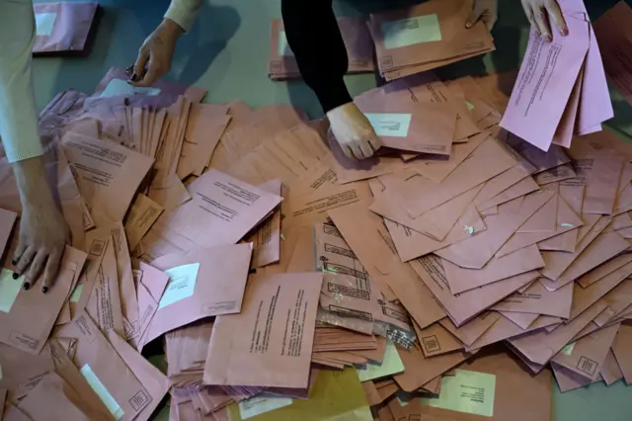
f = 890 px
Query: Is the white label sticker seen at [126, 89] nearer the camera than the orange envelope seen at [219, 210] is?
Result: no
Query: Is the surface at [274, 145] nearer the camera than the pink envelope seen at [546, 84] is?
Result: no
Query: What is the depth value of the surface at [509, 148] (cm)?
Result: I'd estimate 140.4 centimetres.
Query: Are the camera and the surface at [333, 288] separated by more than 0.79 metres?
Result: yes
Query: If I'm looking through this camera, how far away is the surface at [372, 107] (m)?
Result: 1.477 metres from the camera.
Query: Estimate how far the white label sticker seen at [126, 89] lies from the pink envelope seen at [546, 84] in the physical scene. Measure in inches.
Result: Around 30.4 inches.
